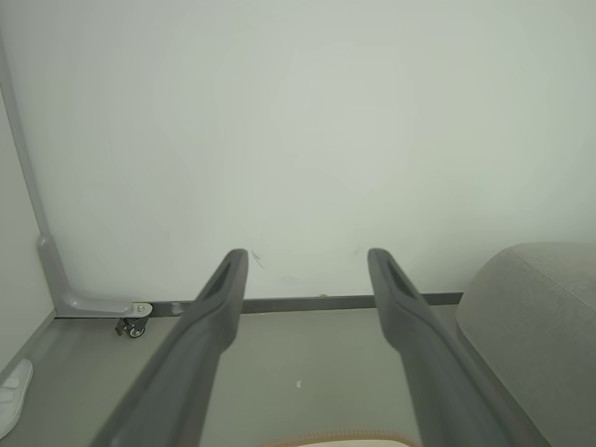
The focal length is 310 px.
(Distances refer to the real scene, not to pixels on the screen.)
- Euclidean point (75, 138)–point (318, 296): 67.8cm.
- true distance point (285, 409) to point (84, 62): 76.6cm.
- point (75, 138)/point (318, 296) closer to camera: Point (75, 138).
- farther from camera (point (506, 194) vs point (18, 359)): Point (506, 194).
- camera range to point (212, 28): 54.5cm.
- point (84, 62) depth: 54.9cm.
- Euclidean point (506, 194)–point (18, 359): 117.1cm.
- point (285, 409) depth (from camera): 62.0cm.
